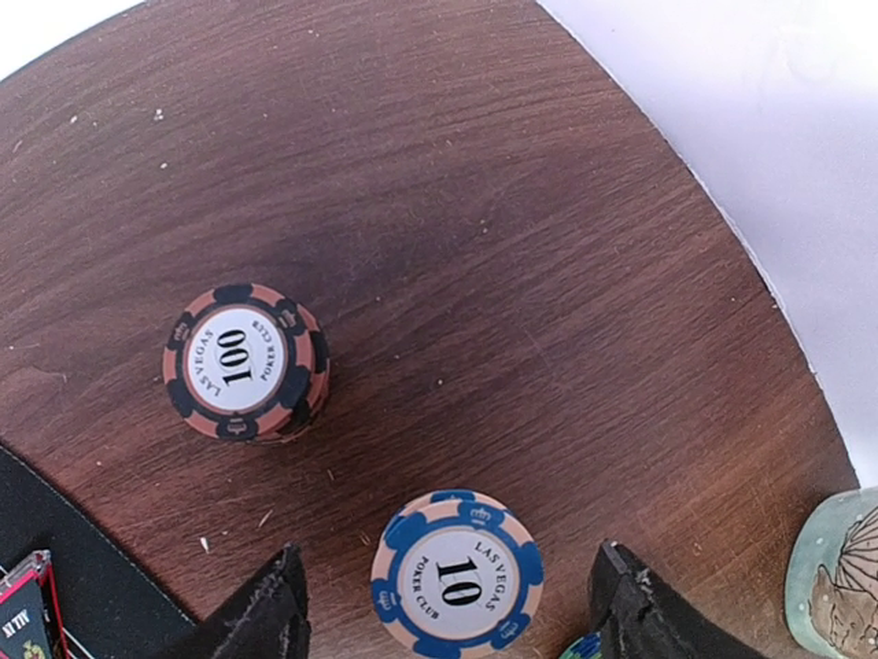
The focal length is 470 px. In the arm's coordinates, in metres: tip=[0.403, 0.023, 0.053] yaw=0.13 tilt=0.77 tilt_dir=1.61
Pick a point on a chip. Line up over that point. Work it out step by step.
Chip: pixel (458, 563)
Where the gripper would land: (449, 567)
Gap right in the picture: about 0.003 m
Gap up in the picture: about 0.001 m
Picture right, in the arm's axes = (cos(yaw), sin(yaw)) = (cos(0.13), sin(0.13)) = (0.992, 0.130)
Picture up, in the arm's axes = (-sin(yaw), cos(yaw)) = (-0.130, 0.992)
Move = gap right * picture right + gap up * picture up = 0.003 * (0.992, 0.130) + 0.001 * (-0.130, 0.992) = (0.003, 0.001) m
New position = tip + move = (0.403, 0.023) + (0.003, 0.001) = (0.406, 0.024) m
Length of the move = sqrt(0.003^2 + 0.001^2) = 0.003 m
Lined up to begin with (within 0.02 m)? 0.003 < 0.02, so yes
